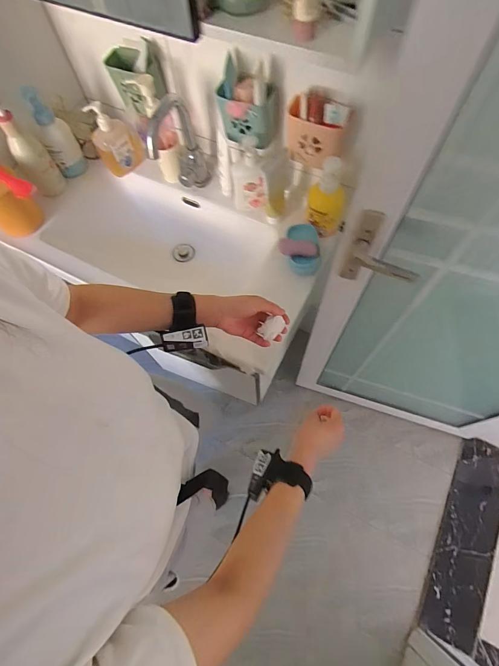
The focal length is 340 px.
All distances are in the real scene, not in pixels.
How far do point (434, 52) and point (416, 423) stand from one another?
1234mm

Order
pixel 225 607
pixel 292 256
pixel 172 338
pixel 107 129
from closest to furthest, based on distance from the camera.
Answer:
pixel 225 607 → pixel 172 338 → pixel 292 256 → pixel 107 129

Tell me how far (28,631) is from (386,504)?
1338mm

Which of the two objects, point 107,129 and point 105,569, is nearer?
point 105,569

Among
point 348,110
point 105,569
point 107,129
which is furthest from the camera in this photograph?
point 107,129

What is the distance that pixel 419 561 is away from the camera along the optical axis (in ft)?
3.862

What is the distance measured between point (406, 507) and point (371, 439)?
26.4 centimetres

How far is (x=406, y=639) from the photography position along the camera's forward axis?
1.093m

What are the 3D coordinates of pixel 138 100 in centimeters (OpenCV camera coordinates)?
(-26.6, -55.5, 80.8)

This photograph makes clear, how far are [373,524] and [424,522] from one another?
0.626 ft

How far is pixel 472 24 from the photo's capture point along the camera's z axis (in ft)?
1.451

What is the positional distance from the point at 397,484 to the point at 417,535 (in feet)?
0.567

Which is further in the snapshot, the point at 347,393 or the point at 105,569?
the point at 347,393

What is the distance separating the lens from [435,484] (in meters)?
1.286

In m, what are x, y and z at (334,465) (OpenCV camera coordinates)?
(0.334, 0.519, 1.328)

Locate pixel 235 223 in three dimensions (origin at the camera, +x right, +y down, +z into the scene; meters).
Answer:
(-0.040, -0.306, 0.947)

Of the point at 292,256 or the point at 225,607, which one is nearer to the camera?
the point at 225,607

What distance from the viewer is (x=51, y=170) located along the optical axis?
847mm

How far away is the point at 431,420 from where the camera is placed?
4.247 feet

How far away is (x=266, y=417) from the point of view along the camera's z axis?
1.404 metres

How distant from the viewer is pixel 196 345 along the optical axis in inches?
20.42

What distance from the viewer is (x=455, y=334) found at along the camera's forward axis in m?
1.057

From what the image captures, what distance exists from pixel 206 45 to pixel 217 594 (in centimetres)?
87.4
